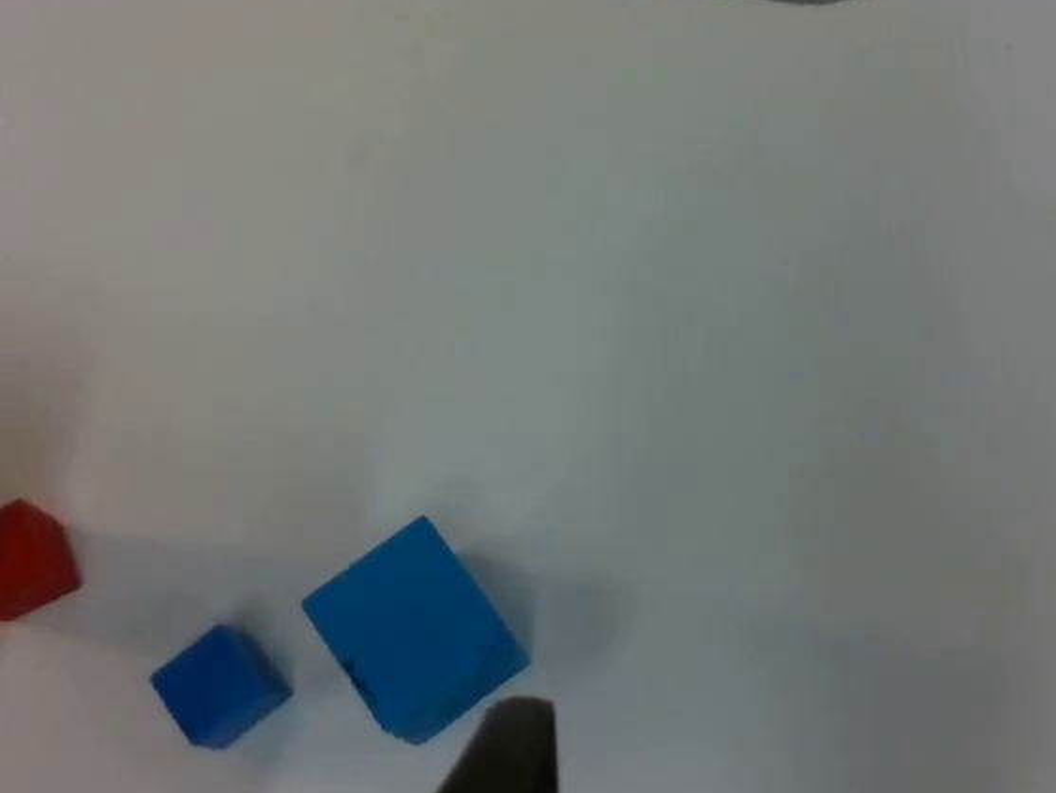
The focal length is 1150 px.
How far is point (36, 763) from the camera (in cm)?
40.0
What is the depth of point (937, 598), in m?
0.402
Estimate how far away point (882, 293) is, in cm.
44.4
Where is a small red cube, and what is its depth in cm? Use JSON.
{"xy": [33, 558], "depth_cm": 39.8}
